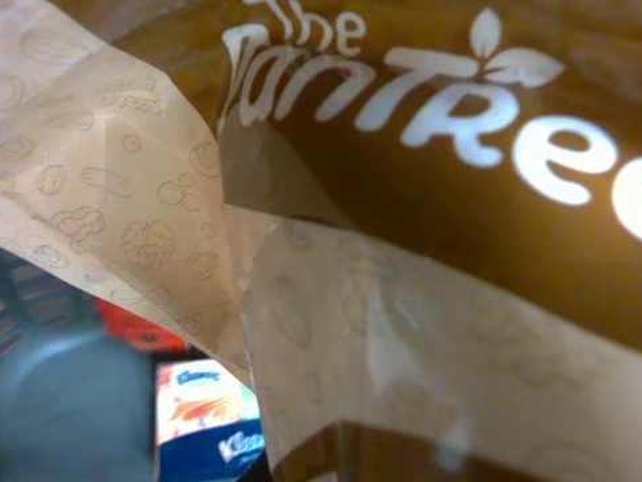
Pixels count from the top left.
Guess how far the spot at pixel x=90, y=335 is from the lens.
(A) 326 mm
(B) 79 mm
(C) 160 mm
A
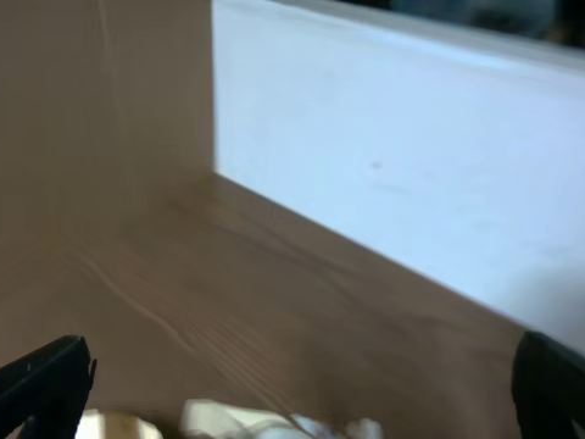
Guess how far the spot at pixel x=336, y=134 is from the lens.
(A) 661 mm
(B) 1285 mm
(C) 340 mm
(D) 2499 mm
A
